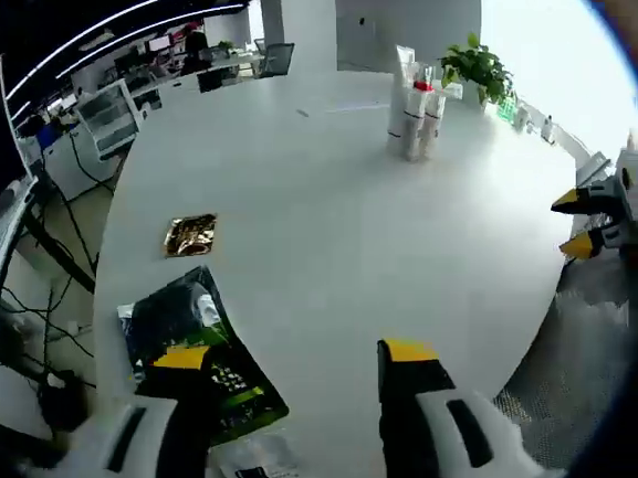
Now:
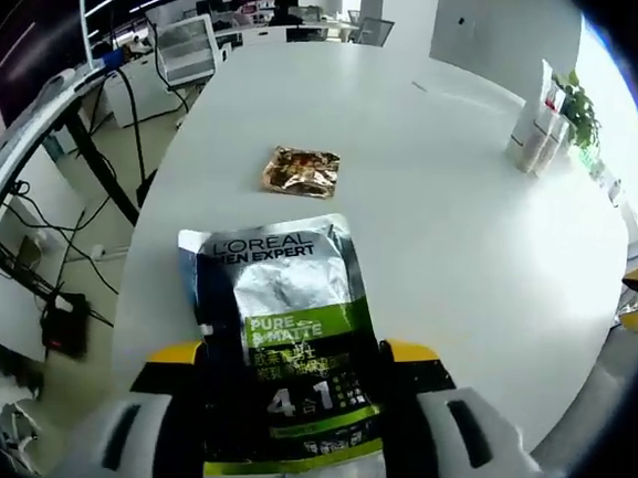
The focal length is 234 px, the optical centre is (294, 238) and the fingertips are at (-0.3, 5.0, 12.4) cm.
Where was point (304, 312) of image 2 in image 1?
[193, 335]
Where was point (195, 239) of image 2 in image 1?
[127, 310]
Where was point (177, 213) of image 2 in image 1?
[116, 288]
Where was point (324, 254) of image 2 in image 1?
[198, 295]
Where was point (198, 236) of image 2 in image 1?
[128, 308]
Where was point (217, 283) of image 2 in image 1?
[145, 335]
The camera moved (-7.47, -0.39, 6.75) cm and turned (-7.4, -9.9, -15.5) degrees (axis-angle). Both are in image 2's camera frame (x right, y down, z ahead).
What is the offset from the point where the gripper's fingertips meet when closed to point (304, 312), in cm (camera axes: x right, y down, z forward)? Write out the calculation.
Match in image 1: (193, 335)
Lens distortion: too large to triangulate
Depth ≈ 12.7 cm
Right of the camera ≈ 0.6 cm
Down from the camera ≈ 4.2 cm
From the fingertips = (right, down, depth) - fingertips = (0.6, 4.2, 12.7) - (-0.3, 5.0, 12.4) = (0.9, -0.8, 0.3) cm
Would closing now pinch that exact spot? yes
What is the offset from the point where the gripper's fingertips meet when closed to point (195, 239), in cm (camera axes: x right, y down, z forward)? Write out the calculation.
Match in image 1: (127, 310)
Lens distortion: too large to triangulate
Depth ≈ 16.1 cm
Right of the camera ≈ -7.3 cm
Down from the camera ≈ 0.0 cm
From the fingertips = (right, down, depth) - fingertips = (-7.3, 0.0, 16.1) - (-0.3, 5.0, 12.4) = (-7.0, -5.0, 3.7) cm
Would closing now pinch that exact spot? no
